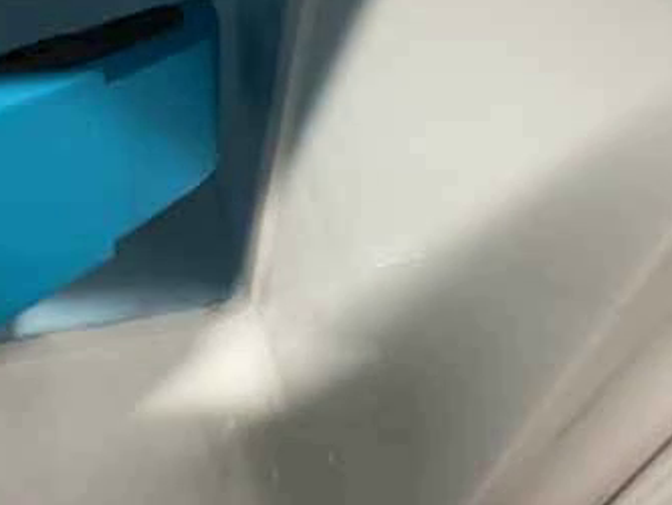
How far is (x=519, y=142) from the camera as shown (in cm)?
9.3

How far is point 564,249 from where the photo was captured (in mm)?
90

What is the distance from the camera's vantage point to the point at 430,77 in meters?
0.108

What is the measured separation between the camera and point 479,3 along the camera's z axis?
0.311 ft

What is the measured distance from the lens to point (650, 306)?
0.278 feet

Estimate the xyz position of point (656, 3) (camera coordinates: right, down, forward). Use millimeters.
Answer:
(26, -20, 71)

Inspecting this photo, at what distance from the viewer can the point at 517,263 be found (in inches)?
3.85

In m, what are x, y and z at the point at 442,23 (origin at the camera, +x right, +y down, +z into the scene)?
(0.013, -0.027, 0.103)

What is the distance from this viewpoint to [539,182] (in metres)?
0.091

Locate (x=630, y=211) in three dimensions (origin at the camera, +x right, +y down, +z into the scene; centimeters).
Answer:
(2.6, -0.4, 7.9)

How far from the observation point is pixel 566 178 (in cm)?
8.7

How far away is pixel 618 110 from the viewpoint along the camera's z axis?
78mm
